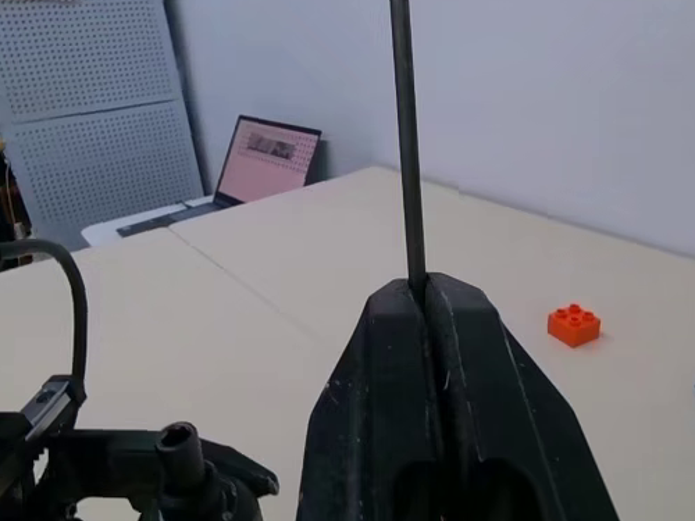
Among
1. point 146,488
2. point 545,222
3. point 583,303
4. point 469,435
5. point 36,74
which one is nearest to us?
point 469,435

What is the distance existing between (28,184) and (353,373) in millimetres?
1301

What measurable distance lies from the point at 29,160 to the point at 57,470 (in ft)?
3.811

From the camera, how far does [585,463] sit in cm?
6.0

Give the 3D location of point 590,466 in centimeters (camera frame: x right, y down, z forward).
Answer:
(2.7, 2.3, 6.0)

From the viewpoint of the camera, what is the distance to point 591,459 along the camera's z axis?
61mm

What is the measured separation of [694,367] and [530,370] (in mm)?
421

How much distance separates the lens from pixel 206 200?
1170 millimetres

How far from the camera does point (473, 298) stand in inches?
3.22

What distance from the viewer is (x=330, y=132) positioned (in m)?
0.953

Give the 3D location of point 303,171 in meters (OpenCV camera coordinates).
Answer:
(-0.076, -0.157, 0.968)

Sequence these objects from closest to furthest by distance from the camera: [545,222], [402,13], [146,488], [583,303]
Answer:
[402,13] < [146,488] < [583,303] < [545,222]

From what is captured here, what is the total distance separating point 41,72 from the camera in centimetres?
111.5

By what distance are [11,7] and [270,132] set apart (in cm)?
56.1

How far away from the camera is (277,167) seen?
1013 millimetres

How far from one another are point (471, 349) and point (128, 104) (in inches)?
51.70

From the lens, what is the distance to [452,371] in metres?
0.070

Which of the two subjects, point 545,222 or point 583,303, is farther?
point 545,222

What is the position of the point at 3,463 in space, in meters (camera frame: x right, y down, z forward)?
(-0.102, 0.060, 0.165)

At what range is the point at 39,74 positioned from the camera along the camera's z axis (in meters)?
1.114

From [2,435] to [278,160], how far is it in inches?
34.49

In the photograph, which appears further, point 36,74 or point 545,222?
point 36,74

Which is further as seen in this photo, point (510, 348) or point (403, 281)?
point (403, 281)
